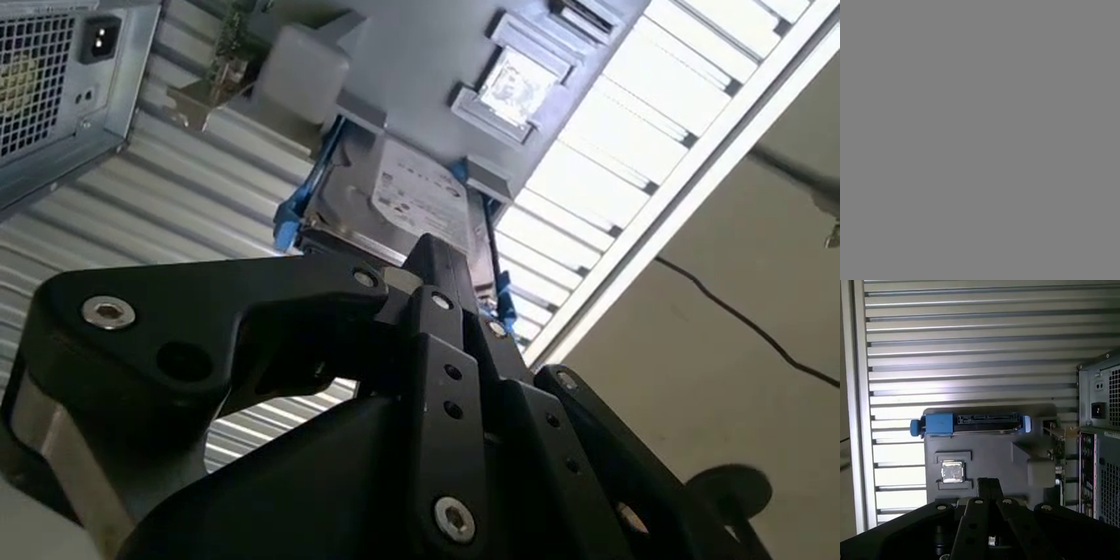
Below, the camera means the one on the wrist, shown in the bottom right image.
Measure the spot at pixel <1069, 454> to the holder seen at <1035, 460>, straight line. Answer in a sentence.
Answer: Between the spot at pixel <1069, 454> and the holder seen at <1035, 460>, the distance is 17.4 cm.
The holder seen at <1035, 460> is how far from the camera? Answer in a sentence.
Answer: The distance from the camera to the holder seen at <1035, 460> comes out to 24.2 cm.
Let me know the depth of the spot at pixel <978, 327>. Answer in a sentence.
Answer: From the lens, the spot at pixel <978, 327> is about 37.4 cm away.
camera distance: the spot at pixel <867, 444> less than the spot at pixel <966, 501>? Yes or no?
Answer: No
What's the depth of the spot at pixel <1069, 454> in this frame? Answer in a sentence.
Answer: In this image, the depth of the spot at pixel <1069, 454> is roughly 38.9 cm.
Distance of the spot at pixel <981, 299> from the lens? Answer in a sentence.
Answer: The spot at pixel <981, 299> sits 37.2 cm from the camera.
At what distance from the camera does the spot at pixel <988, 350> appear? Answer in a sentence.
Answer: As far as I can tell, the spot at pixel <988, 350> is 37.6 cm from the camera.
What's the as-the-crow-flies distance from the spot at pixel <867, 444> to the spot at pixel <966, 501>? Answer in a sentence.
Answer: Taking depth into account, the spot at pixel <867, 444> and the spot at pixel <966, 501> are 30.6 cm apart.
